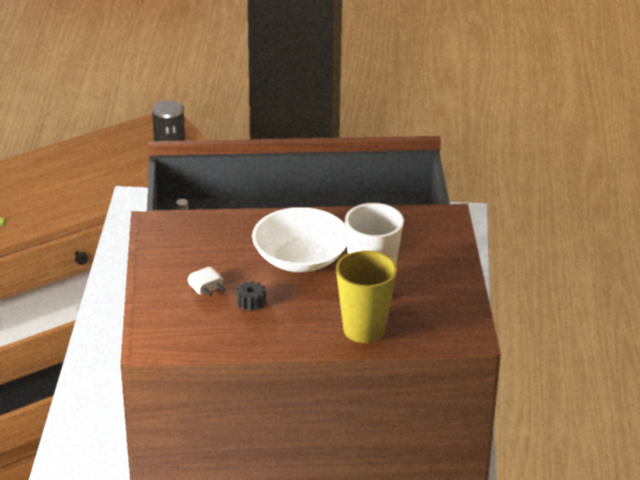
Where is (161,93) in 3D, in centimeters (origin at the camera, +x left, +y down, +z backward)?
(45.8, -42.3, -470.6)

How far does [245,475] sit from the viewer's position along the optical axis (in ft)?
6.713

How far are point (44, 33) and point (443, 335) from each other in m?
3.248

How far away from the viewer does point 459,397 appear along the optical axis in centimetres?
198.7

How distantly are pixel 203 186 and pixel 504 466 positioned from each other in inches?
53.82

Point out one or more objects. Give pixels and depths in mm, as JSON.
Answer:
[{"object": "gear", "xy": [251, 296], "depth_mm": 2007}, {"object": "bowl", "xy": [300, 239], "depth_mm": 2130}]

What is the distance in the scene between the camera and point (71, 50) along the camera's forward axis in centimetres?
490.1

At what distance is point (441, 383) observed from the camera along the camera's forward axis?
197.2cm

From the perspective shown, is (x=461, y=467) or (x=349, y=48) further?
(x=349, y=48)

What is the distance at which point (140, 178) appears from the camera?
339.6 centimetres

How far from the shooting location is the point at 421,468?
6.742 ft

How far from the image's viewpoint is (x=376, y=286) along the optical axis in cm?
190.6

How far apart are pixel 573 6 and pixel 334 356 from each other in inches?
134.64

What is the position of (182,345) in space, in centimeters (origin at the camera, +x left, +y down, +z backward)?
(16.5, 12.7, -196.2)

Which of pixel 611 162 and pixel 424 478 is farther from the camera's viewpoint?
pixel 611 162

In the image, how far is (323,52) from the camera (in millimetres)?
3876

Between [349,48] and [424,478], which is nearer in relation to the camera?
[424,478]

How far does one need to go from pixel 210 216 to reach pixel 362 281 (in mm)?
291
